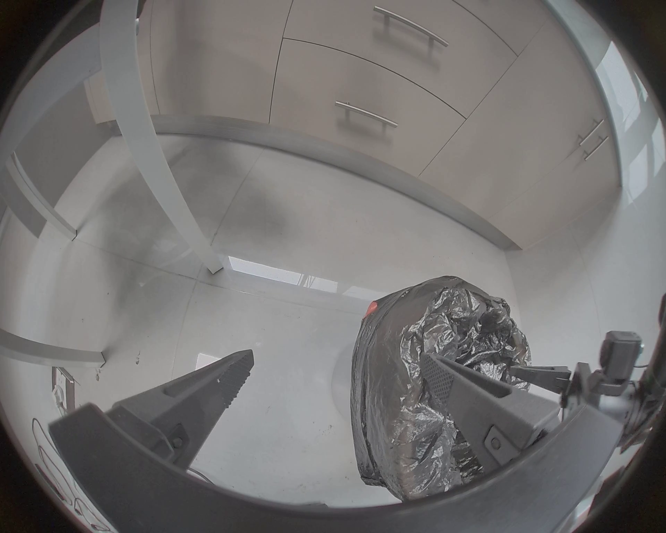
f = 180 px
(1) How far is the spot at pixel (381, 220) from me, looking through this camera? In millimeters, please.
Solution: I'd say 524 mm.
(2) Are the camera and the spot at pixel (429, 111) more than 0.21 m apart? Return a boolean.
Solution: True
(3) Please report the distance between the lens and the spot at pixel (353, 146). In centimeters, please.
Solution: Around 43.7 cm.
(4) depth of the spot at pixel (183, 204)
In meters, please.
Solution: About 0.159 m from the camera.
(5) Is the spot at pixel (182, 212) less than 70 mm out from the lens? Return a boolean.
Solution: False
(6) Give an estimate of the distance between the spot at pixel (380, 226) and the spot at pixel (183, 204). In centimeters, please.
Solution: 47.0 cm
